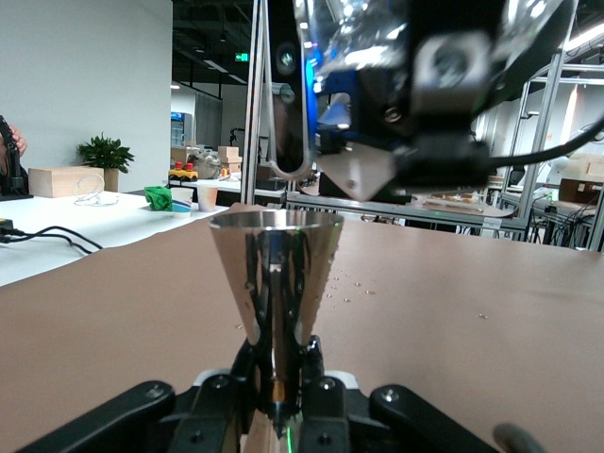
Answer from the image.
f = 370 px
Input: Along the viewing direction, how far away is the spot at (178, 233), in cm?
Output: Roughly 89.1 cm
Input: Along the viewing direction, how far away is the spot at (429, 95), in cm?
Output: Roughly 16.6 cm
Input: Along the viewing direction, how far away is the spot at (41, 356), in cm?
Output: Roughly 36.1 cm
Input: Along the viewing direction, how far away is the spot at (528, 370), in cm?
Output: Roughly 42.3 cm
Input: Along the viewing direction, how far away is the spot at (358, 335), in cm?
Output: Roughly 46.9 cm
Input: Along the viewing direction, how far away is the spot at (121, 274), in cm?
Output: Roughly 59.8 cm
